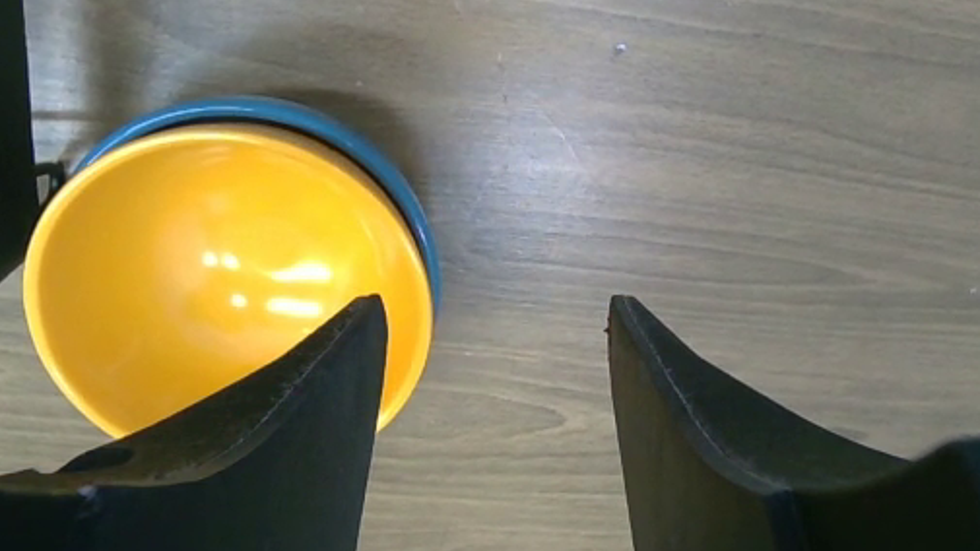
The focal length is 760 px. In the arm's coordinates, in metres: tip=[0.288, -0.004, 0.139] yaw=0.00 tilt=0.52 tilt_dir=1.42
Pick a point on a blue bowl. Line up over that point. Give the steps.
Blue bowl: pixel (268, 111)
Going straight down, the gripper lands at: (475, 144)
Offset right in the picture ≈ -0.058 m
Offset up in the picture ≈ 0.024 m
Picture right, in the arm's axes = (cos(yaw), sin(yaw)) = (cos(0.00), sin(0.00)) = (1.000, 0.000)
Picture up, in the arm's axes = (-sin(yaw), cos(yaw)) = (0.000, 1.000)
Move = offset right * picture right + offset up * picture up = -0.058 * (1.000, 0.000) + 0.024 * (0.000, 1.000) = (-0.058, 0.024) m
New position = tip + move = (0.288, -0.004) + (-0.058, 0.024) = (0.230, 0.020) m
Distance to move = sqrt((-0.058)^2 + 0.024^2) = 0.063 m
Lined up already (within 0.02 m)? 0.063 >= 0.02, so no
